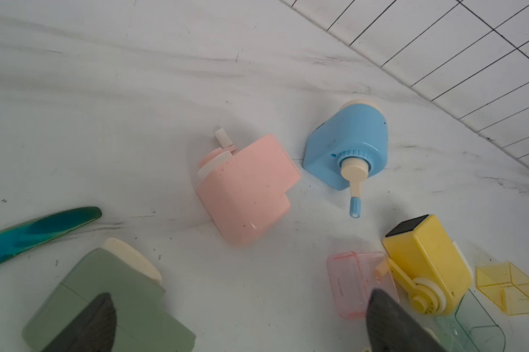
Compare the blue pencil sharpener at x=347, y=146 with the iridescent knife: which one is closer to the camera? iridescent knife
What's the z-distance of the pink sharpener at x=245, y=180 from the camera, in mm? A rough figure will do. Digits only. 248
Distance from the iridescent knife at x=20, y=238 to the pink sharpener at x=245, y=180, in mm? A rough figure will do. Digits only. 163
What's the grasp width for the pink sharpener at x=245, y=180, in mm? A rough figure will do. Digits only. 85
